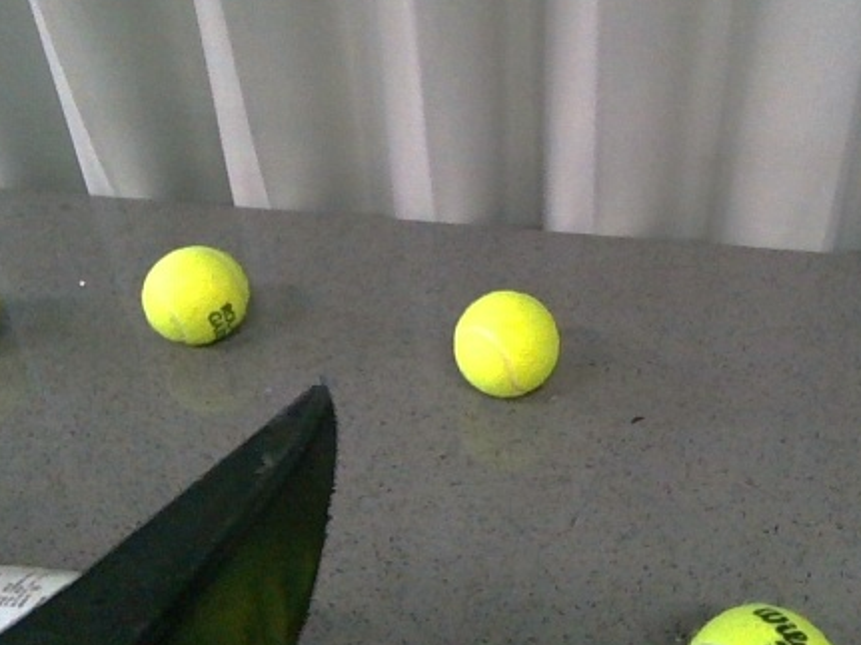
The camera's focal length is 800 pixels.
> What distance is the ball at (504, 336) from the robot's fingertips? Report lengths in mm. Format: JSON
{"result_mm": 403}
